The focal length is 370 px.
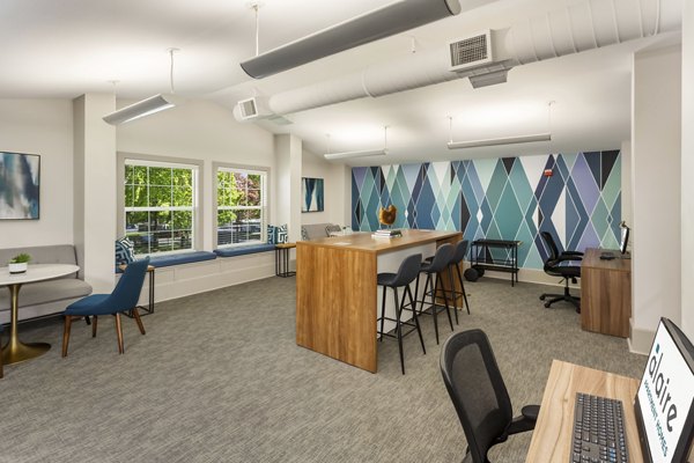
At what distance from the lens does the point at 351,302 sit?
10.9 feet

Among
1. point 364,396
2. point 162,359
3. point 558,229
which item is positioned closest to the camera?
point 364,396

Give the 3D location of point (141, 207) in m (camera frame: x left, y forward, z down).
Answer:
(3.11, 5.62, -0.36)

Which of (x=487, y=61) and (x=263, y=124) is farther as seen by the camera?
(x=263, y=124)

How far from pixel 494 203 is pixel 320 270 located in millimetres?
5029

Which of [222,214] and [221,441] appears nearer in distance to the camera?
[221,441]

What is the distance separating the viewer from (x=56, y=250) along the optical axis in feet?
15.1

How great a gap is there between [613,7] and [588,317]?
3248 millimetres

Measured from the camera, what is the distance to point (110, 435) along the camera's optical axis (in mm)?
2328

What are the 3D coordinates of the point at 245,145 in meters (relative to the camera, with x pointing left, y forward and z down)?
(1.93, 7.06, -1.64)

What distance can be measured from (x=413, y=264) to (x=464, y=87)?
2.47 metres

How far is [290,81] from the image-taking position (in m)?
4.97

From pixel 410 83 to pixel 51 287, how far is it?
4.45 metres

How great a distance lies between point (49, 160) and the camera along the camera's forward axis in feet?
15.1

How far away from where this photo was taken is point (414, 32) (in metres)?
3.55

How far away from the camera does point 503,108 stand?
496 centimetres

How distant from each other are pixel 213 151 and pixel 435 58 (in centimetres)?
461

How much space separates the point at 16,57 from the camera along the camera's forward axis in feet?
10.1

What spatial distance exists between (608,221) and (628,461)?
6.48 meters

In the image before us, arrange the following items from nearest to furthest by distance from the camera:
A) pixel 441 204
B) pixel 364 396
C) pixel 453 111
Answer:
pixel 364 396
pixel 453 111
pixel 441 204

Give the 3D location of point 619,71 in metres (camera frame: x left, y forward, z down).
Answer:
(-2.83, 3.85, -1.66)

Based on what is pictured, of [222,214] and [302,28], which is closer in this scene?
[302,28]

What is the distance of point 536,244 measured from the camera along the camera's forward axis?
6949 millimetres
